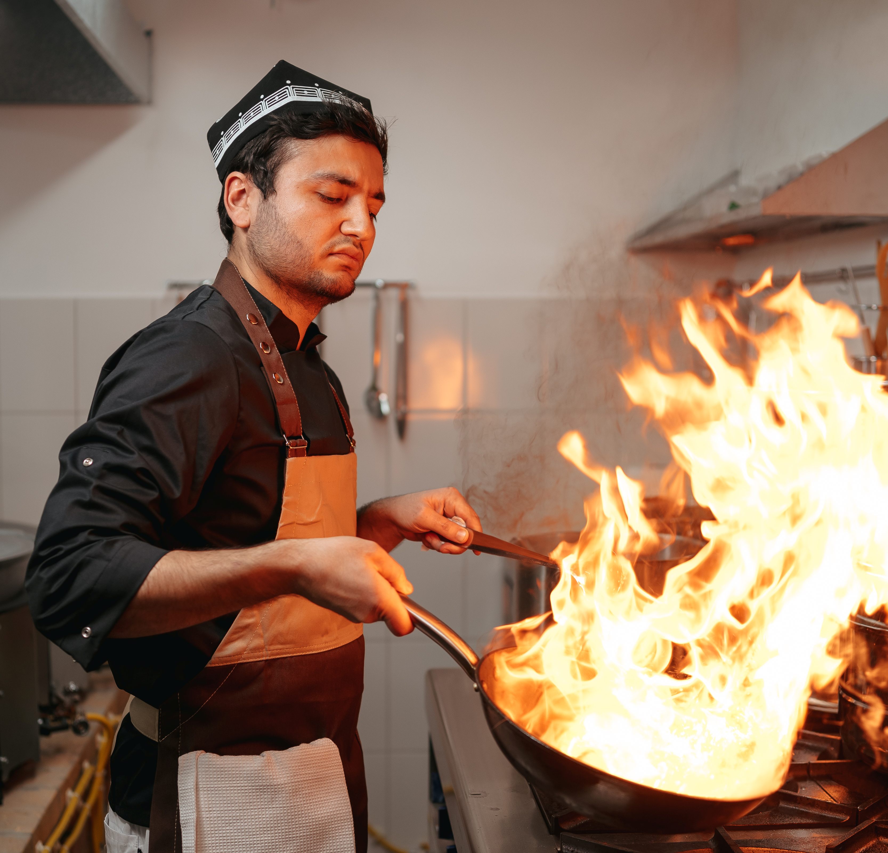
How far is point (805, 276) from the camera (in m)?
1.838
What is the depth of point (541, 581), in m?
1.446
